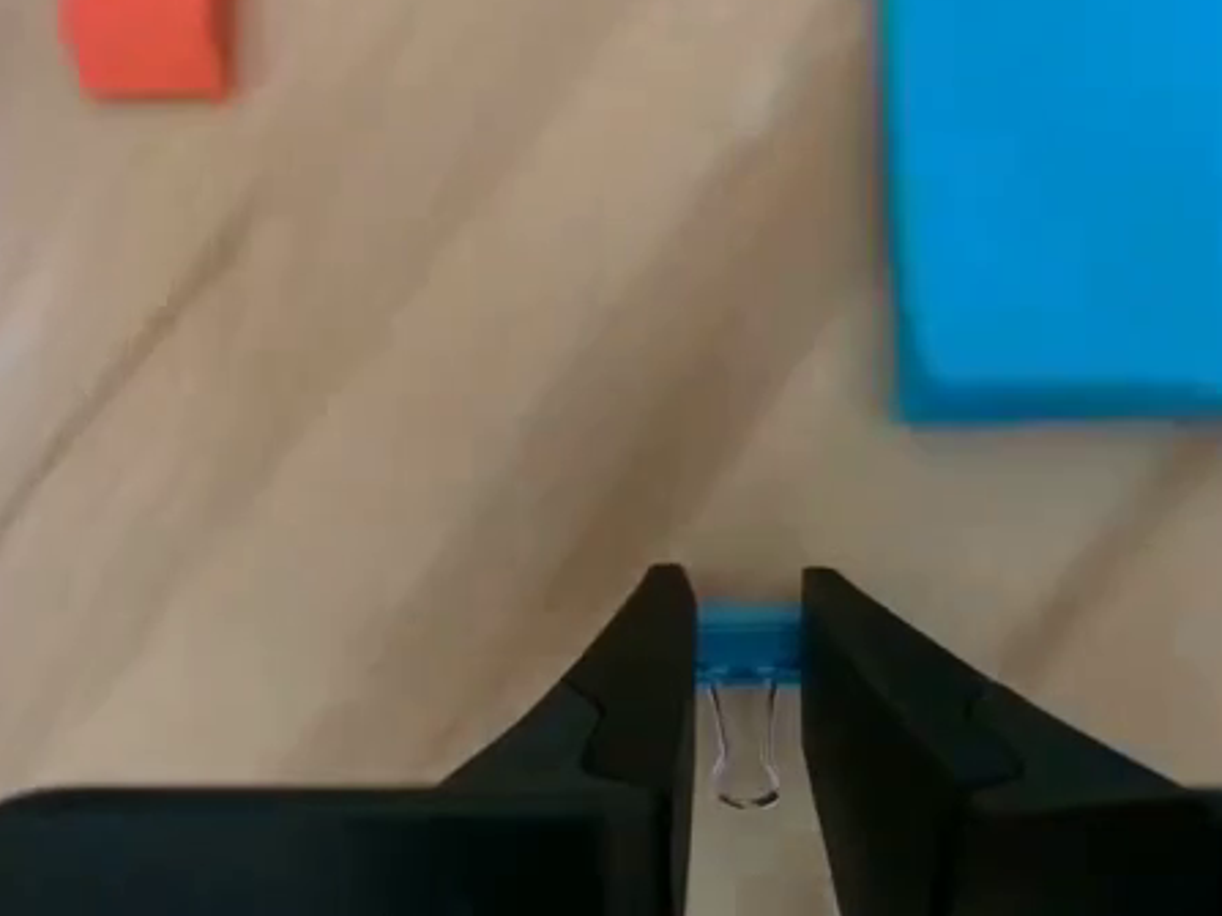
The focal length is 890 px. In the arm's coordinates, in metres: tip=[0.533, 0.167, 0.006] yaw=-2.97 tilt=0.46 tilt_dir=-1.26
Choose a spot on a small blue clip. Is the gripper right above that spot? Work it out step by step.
Small blue clip: pixel (731, 630)
Where the gripper would land: (737, 603)
Offset right in the image: about -0.001 m
Offset up in the image: about -0.003 m
Image right, in the arm's axes = (cos(yaw), sin(yaw)) = (cos(-2.97), sin(-2.97)) = (-0.985, -0.171)
Image up, in the arm's axes = (-sin(yaw), cos(yaw)) = (0.171, -0.985)
Move = offset right * image right + offset up * image up = -0.001 * (-0.985, -0.171) + (-0.003) * (0.171, -0.985) = (0.000, 0.003) m
New position = tip + move = (0.533, 0.167) + (0.000, 0.003) = (0.533, 0.170) m
Length of the move = sqrt(0.000^2 + 0.003^2) = 0.003 m
Lined up (within 0.02 m)? 0.003 < 0.02, so yes
